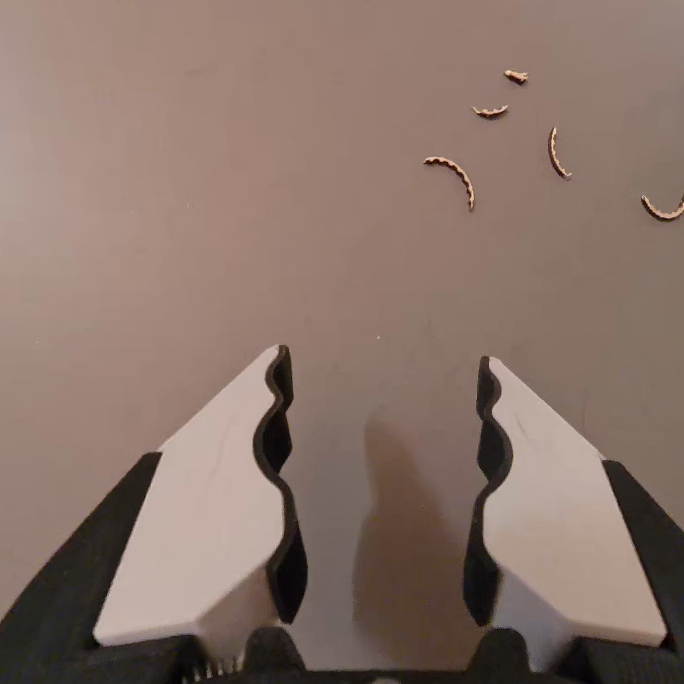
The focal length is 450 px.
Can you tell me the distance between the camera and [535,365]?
236 millimetres

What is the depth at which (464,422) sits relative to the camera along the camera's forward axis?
0.735ft

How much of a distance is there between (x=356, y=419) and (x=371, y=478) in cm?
2.9

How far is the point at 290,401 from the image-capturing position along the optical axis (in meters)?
0.11

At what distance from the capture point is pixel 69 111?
206mm

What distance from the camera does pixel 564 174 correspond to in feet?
0.82

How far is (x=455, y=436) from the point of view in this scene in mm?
223

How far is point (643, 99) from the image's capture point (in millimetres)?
267

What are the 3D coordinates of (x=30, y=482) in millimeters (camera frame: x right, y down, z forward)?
(-119, 57, 186)

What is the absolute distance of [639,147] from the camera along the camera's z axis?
26.3 centimetres

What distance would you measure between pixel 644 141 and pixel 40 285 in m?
0.32

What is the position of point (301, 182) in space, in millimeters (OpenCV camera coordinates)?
(-16, -69, 222)

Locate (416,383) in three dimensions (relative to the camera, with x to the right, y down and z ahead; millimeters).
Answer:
(39, 23, 222)

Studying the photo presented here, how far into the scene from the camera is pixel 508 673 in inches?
1.91

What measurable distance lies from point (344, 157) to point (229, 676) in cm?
21.7
